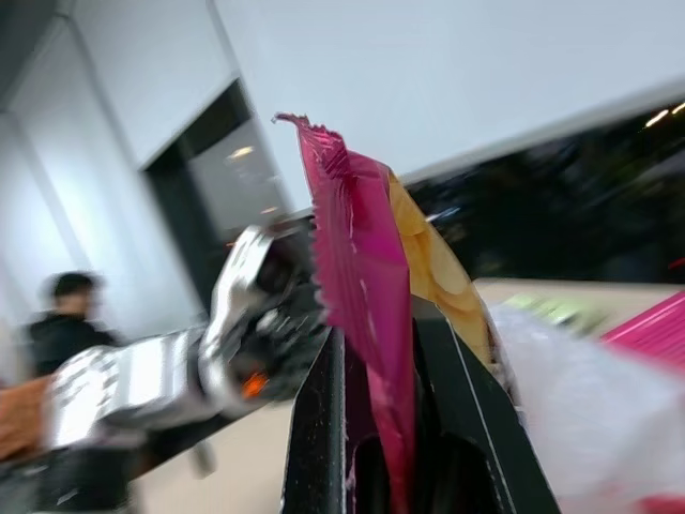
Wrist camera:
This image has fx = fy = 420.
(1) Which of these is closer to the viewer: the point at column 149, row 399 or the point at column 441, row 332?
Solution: point at column 441, row 332
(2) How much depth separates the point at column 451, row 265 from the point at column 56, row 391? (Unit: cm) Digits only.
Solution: 16.1
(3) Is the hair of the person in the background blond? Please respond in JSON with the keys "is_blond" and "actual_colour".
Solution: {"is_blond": false, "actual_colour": "dark"}
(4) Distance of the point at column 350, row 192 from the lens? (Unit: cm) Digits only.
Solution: 8.5
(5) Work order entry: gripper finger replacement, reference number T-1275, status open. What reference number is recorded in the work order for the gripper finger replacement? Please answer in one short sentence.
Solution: The recorded reference number is T-1275.
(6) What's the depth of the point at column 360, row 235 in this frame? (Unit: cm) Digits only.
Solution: 7.7
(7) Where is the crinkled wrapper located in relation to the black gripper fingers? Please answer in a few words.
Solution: Between the gripper fingers.
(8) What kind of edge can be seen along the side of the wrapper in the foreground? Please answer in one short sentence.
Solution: The wrapper has a serrated, zigzag edge.
